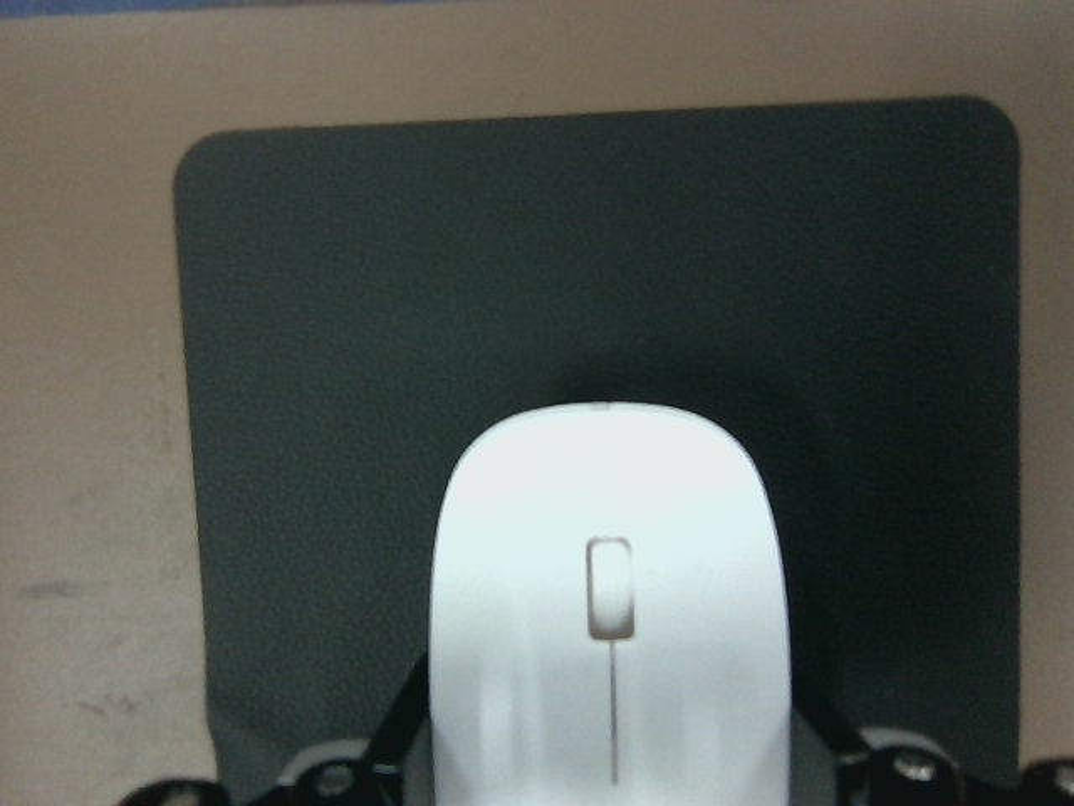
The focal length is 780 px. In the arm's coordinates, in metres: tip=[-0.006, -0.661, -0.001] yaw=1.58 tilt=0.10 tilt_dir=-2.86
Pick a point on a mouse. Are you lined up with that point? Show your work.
Mouse: pixel (609, 654)
Where the gripper would land: (599, 689)
Offset right in the image ≈ 0.001 m
Offset up in the image ≈ 0.018 m
Image right, in the arm's axes = (cos(yaw), sin(yaw)) = (cos(1.58), sin(1.58)) = (-0.009, 1.000)
Image up, in the arm's axes = (-sin(yaw), cos(yaw)) = (-1.000, -0.009)
Move = offset right × image right + offset up × image up = 0.001 × (-0.009, 1.000) + 0.018 × (-1.000, -0.009) = (-0.018, 0.001) m
New position = tip + move = (-0.006, -0.661) + (-0.018, 0.001) = (-0.024, -0.660) m
Distance to move = √((-0.018)² + 0.001²) = 0.018 m
Lined up (within 0.02 m)? 0.018 < 0.02, so yes
